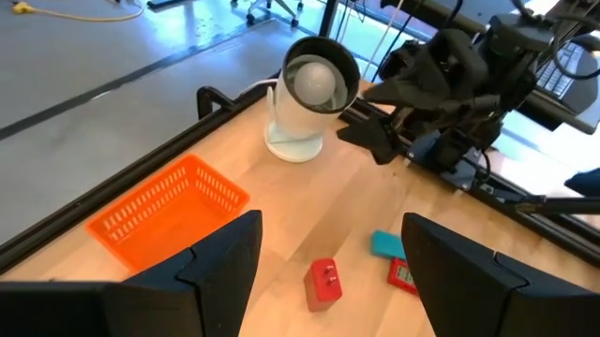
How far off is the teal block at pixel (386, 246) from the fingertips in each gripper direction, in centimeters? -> To get to the teal block at pixel (386, 246): 10.9 cm right, 19.5 cm down and 27.6 cm forward.
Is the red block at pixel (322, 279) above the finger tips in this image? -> No.
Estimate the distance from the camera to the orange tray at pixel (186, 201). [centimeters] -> That's 43.1 cm.
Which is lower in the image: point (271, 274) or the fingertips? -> In the image, point (271, 274) appears lower than the fingertips.
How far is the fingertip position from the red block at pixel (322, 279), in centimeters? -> The red block at pixel (322, 279) is 25.7 cm away.
